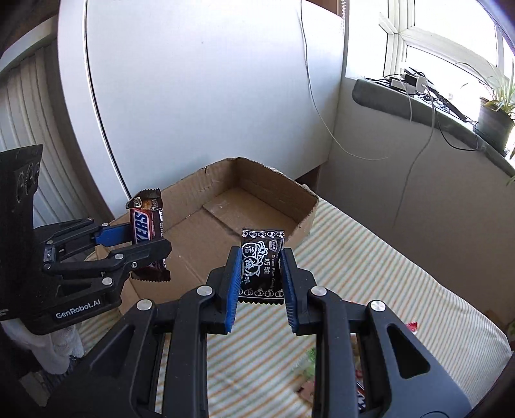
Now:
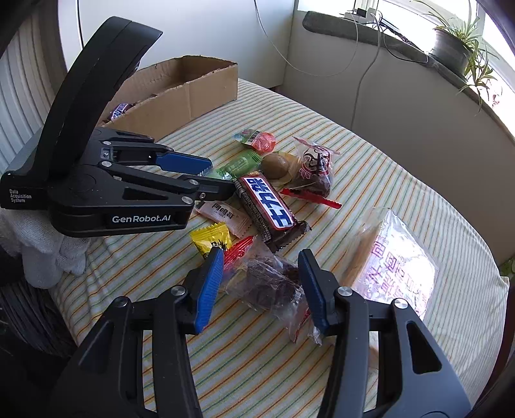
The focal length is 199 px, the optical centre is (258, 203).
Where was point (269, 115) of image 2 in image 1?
[348, 262]
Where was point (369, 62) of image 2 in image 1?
[421, 146]
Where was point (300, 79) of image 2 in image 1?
[346, 158]
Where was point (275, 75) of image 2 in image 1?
[321, 153]
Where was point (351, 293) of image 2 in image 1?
on the gripper
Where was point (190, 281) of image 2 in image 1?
on the gripper
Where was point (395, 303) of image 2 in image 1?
on the gripper
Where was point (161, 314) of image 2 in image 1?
on the gripper
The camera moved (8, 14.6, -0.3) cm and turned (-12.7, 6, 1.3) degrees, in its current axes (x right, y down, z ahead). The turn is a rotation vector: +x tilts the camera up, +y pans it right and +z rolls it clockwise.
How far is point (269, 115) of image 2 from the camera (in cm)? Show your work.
In image 1: (348, 262)
Lens distortion: too large to triangulate
Depth by eye ≈ 26.1 cm
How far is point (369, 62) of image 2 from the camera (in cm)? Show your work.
In image 1: (421, 146)
Lens distortion: too large to triangulate
Depth by eye ≈ 37.9 cm
